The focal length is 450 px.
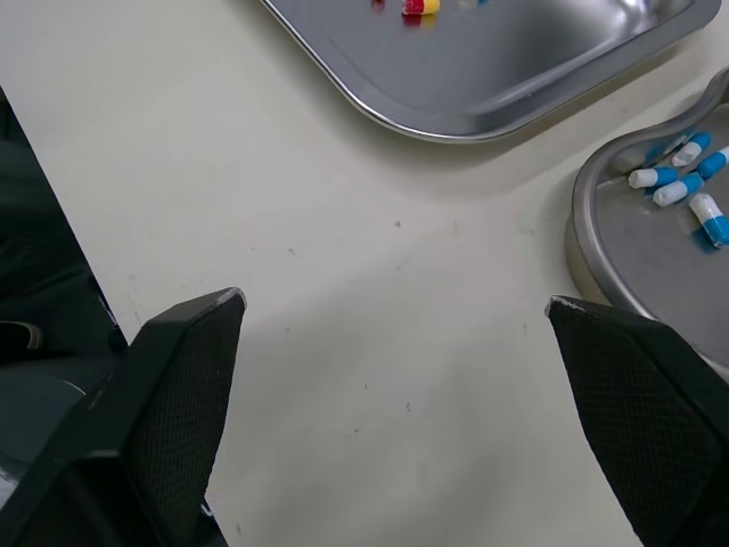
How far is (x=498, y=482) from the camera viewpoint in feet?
0.425

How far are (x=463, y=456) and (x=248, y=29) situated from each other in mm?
209

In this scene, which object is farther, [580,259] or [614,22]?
[614,22]

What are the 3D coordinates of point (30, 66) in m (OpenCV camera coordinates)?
(-0.146, -0.092, 0.194)

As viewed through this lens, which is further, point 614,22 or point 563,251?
point 614,22

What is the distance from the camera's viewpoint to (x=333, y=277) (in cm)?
16.0

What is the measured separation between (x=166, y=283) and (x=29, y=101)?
10.9 centimetres

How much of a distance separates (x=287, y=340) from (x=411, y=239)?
0.195 ft

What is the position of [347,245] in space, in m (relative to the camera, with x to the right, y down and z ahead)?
(-0.005, -0.011, 0.166)

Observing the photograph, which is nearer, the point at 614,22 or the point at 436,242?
the point at 436,242

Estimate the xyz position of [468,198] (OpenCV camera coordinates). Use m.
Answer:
(0.042, -0.031, 0.177)

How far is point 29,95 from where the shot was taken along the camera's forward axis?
0.187 metres

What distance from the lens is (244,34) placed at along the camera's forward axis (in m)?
0.211

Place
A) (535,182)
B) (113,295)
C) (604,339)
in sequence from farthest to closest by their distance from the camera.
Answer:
(535,182) → (113,295) → (604,339)

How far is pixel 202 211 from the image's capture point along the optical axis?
0.551 feet

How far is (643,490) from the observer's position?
0.069 m

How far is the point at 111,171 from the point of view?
0.173 m

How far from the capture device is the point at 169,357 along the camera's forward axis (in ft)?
0.212

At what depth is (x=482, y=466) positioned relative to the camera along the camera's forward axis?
132mm

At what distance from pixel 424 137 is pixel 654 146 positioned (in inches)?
3.66

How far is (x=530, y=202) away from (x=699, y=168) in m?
0.077

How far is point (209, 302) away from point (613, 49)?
200 millimetres

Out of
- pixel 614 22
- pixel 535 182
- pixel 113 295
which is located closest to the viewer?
pixel 113 295
